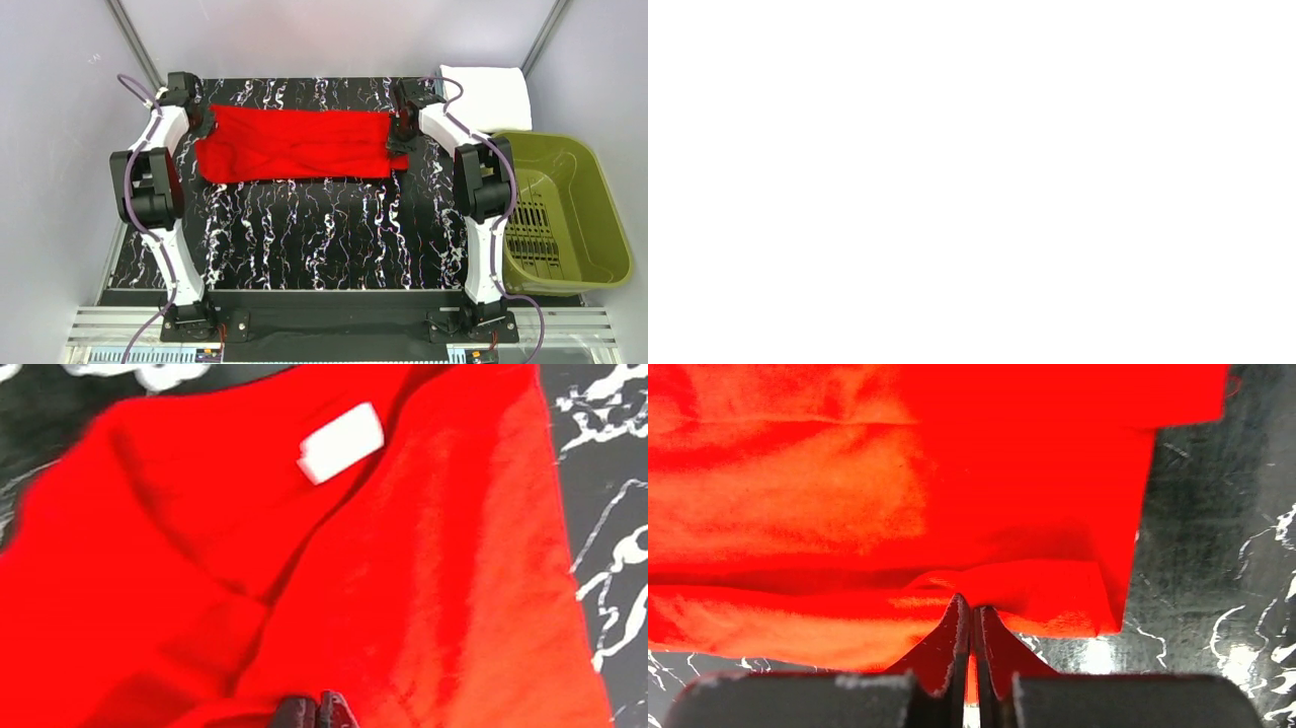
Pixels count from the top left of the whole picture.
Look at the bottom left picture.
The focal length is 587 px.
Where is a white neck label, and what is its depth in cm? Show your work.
Pixel: (341, 441)
Edge pixels: (302, 468), (378, 420)
Size in pixels = √((378 - 302)² + (468 - 420)²) = 90 px
Physical size ≈ 3.2 cm
Distance from the camera = focal length × physical size / size in pixels = 587 × 3.2 / 90 = 20.9 cm
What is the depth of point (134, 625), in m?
0.19
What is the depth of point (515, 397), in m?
0.22
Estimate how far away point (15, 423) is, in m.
0.16
